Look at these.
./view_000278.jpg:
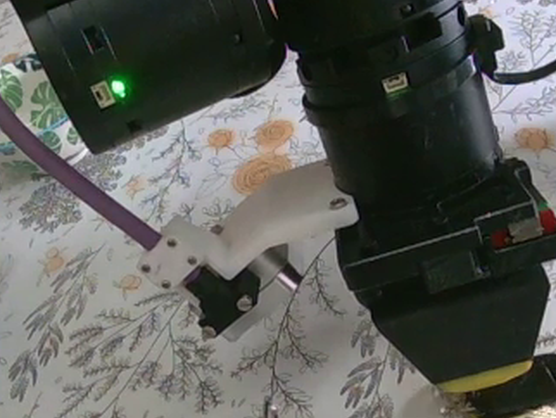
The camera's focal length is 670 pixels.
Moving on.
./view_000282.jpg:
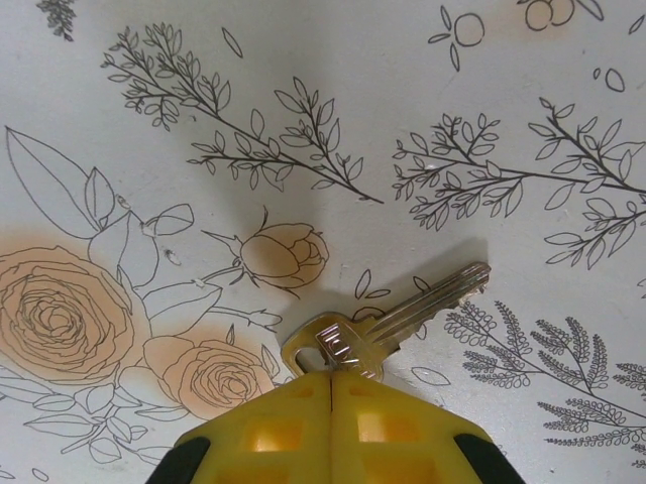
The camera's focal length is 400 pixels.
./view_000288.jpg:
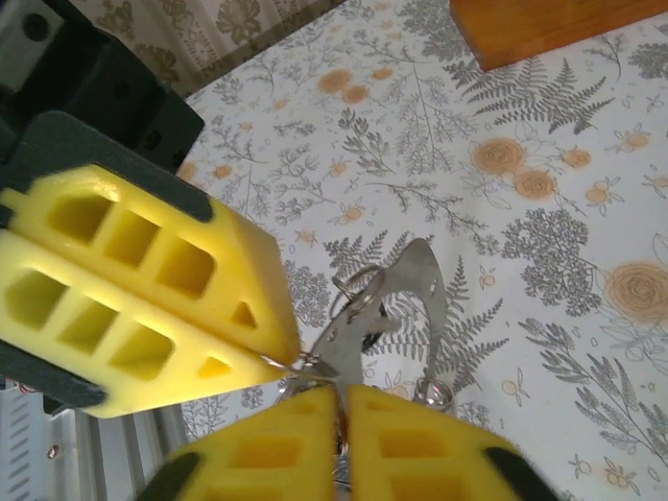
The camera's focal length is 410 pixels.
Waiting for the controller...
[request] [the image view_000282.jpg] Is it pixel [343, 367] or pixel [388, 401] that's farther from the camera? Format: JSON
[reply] {"result": "pixel [343, 367]"}
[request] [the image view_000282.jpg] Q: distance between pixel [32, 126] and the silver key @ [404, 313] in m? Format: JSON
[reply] {"result_m": 0.088}
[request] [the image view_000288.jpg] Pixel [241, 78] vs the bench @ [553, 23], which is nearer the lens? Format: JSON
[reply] {"result": "bench @ [553, 23]"}
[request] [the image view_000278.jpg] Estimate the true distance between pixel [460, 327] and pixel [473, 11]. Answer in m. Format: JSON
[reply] {"result_m": 0.337}
